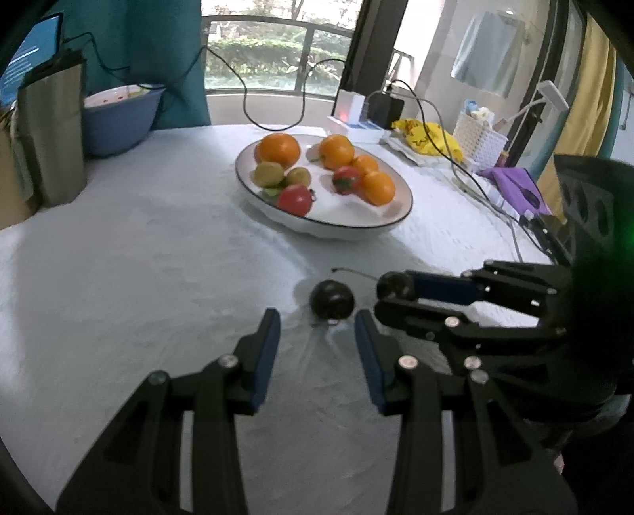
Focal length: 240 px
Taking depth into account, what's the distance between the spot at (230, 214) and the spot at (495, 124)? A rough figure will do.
58 centimeters.

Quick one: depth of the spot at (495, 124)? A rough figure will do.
38 centimeters.

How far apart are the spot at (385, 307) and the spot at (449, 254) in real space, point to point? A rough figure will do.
14 centimeters.

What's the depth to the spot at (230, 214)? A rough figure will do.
20 centimeters.

